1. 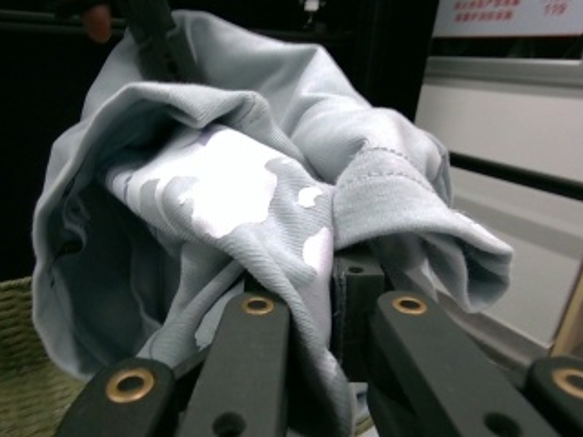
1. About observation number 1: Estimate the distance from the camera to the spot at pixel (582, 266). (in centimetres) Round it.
128 centimetres
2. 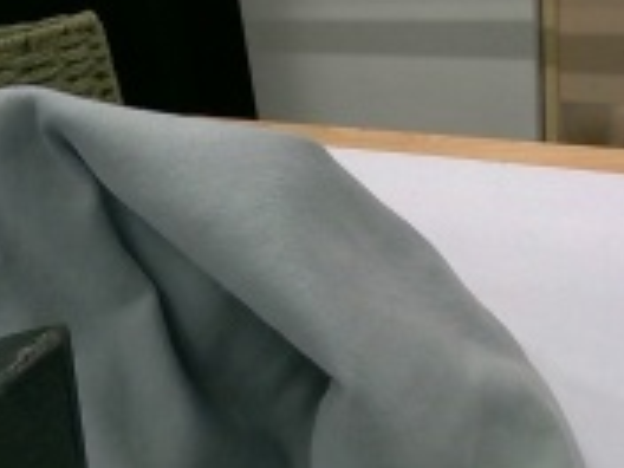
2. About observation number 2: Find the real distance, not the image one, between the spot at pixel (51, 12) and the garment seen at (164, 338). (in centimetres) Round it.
162 centimetres
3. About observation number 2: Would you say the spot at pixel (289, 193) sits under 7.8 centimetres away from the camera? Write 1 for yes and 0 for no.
0
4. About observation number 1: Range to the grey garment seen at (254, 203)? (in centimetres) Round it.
9 centimetres
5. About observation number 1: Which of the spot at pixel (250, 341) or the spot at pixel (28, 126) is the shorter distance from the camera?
the spot at pixel (250, 341)
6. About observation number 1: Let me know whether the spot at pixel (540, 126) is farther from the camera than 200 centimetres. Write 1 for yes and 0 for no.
0
